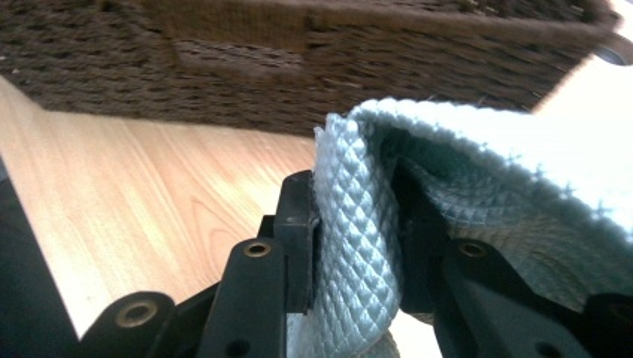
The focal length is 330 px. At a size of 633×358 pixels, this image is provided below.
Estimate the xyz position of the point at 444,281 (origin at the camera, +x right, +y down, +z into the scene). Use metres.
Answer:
(0.026, 0.021, 0.065)

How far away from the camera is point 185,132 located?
0.871 feet

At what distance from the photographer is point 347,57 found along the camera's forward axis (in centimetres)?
18.5

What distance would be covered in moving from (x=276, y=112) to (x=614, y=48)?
0.368 m

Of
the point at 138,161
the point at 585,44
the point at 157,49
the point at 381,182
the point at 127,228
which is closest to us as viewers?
the point at 381,182

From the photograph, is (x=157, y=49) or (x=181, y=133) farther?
(x=181, y=133)

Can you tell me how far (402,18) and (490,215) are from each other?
0.383 feet

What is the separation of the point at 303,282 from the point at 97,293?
198 mm

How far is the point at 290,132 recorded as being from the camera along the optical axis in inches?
10.34

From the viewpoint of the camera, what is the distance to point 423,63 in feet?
0.597

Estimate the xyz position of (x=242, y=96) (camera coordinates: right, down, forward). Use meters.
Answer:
(-0.052, -0.058, 0.230)

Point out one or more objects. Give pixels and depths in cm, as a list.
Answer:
- pale cloth (359, 246): 7.2 cm

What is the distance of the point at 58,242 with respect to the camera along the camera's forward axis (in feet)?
0.728

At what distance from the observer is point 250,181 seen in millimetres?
247

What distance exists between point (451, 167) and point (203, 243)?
0.188m

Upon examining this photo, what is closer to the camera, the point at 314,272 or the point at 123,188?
the point at 314,272

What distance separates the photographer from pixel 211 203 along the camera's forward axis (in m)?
0.238

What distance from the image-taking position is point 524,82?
18.6cm
